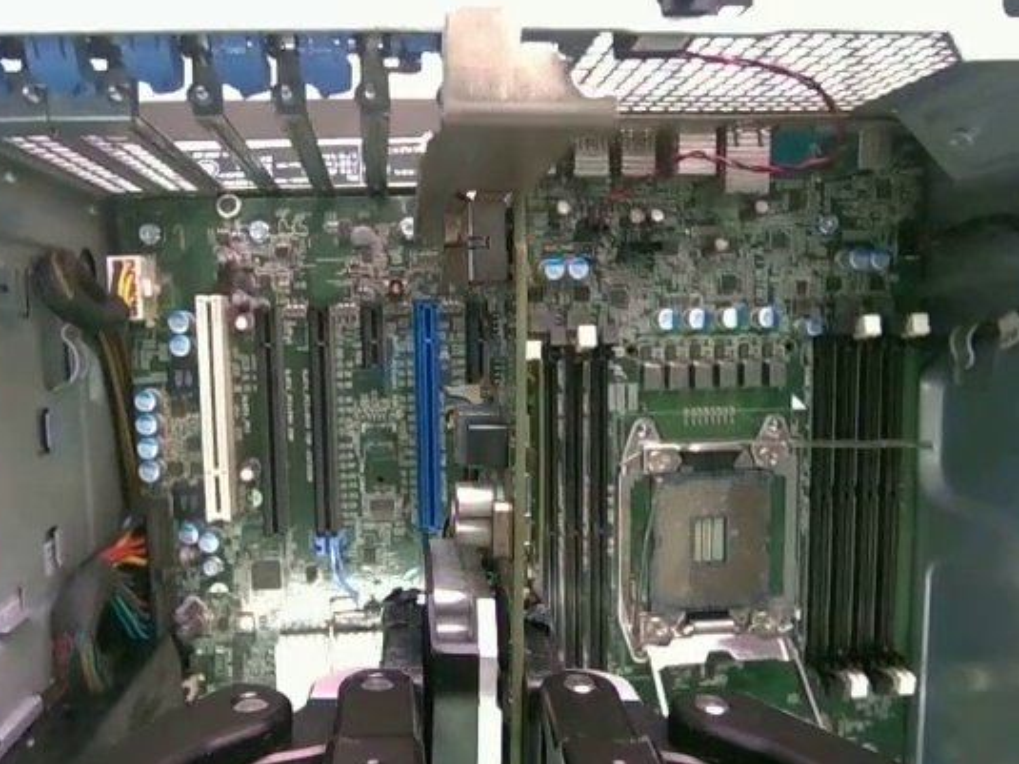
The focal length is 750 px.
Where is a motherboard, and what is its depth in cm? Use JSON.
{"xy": [715, 368], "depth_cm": 30.2}
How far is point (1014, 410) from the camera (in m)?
0.266
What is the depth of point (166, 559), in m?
0.287
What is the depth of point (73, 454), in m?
0.254
